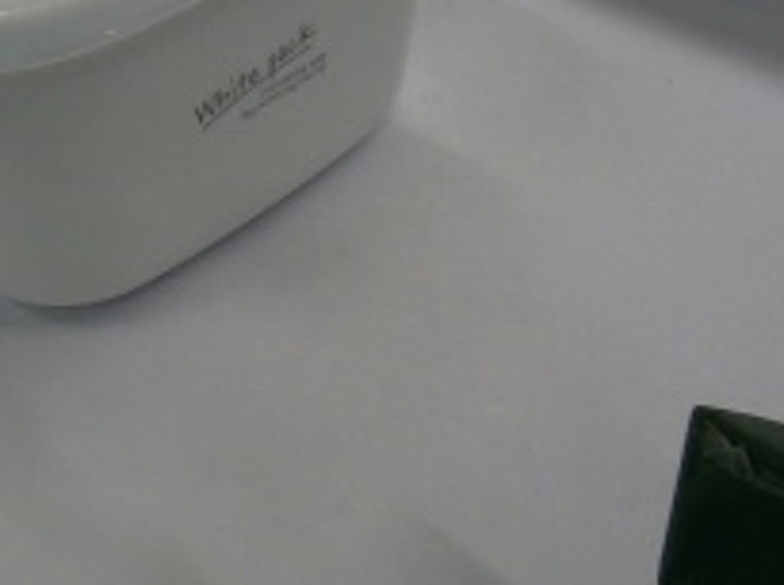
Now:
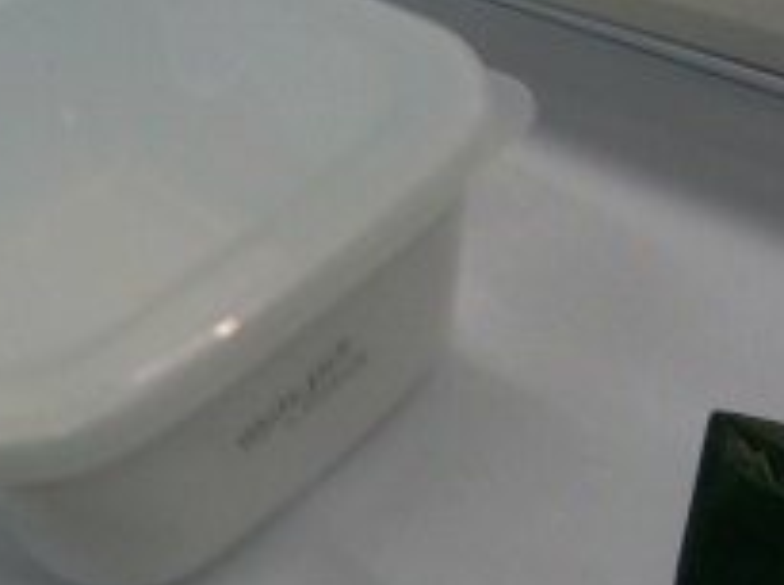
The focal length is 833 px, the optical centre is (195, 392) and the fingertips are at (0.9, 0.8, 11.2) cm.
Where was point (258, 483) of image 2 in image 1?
[206, 189]
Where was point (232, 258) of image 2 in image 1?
out of view
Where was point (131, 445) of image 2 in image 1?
[87, 59]
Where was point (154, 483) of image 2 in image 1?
[100, 137]
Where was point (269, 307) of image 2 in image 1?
out of view
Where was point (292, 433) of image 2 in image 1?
[247, 130]
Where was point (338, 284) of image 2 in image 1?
out of view
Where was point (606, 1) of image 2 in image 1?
out of view
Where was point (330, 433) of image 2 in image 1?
[277, 165]
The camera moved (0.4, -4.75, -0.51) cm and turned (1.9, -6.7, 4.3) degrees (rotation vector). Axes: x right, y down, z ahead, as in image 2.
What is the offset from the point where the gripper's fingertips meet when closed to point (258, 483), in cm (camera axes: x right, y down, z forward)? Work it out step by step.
Match in image 1: (206, 189)
Lens distortion: small
With the camera's turn undone = (206, 189) rotated by (-1.9, 6.7, -4.3) degrees = (289, 213)
Shift in y = 213 - 483 = -270 px
Pixels from centre = 213 - 392 = -179 px
Depth = (focal length × move down - pixels from centre × move ahead) / shift = (833 × (-4.75) - (-179) × (-0.51)) / (-270) = (-3956.75 - 91.29) / (-270) = -4048.04 / (-270) = 15.0 cm
Right of the camera = (x - centre x) × depth / focal length = (258 - 195) × 15.0 / 833 = 1.1 cm
Down from the camera = (y - centre y) × depth / focal length = (483 - 392) × 15.0 / 833 = 1.6 cm
From the fingertips = (right, down, depth) - fingertips = (1.1, 1.6, 15.0) - (0.9, 0.8, 11.2) = (0.2, 0.8, 3.8) cm
Between the fingers? no
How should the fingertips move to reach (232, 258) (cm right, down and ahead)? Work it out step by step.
Match in image 1: out of view, so can't triangulate
Depth by eye ≈ 12.3 cm
Right of the camera = (x - centre x) × depth / focal length = (232 - 195) × 12.3 / 833 = 0.5 cm
Down from the camera = (y - centre y) × depth / focal length = (258 - 392) × 12.3 / 833 = -2.0 cm
From the fingertips = (right, down, depth) - fingertips = (0.5, -2.0, 12.3) - (0.9, 0.8, 11.2) = (-0.4, -2.8, 1.1) cm
Between the fingers? no
